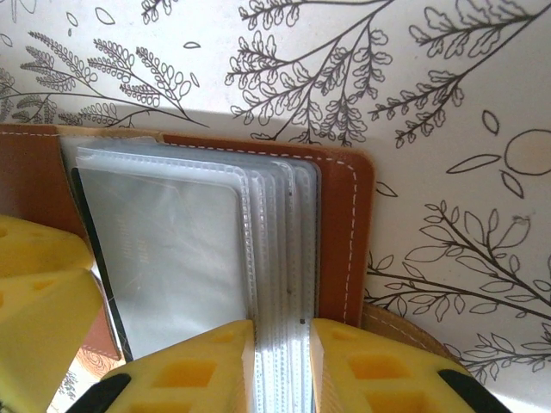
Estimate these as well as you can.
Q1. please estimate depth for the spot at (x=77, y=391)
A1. 8.0 inches

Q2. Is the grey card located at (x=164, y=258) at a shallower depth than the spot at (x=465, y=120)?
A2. Nope

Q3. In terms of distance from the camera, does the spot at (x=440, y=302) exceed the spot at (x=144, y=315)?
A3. Nope

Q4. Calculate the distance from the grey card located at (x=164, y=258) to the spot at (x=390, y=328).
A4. 2.5 inches

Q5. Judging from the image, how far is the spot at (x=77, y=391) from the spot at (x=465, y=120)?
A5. 9.7 inches

